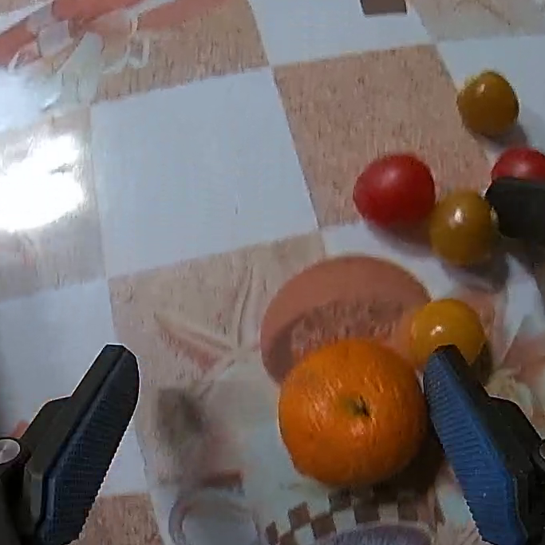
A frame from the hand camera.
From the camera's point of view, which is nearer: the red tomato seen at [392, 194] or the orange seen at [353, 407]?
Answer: The orange is nearer the lens.
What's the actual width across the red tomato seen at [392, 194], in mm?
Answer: The red tomato seen at [392, 194]: about 24 millimetres.
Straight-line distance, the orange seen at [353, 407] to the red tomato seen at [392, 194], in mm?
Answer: About 62 millimetres.
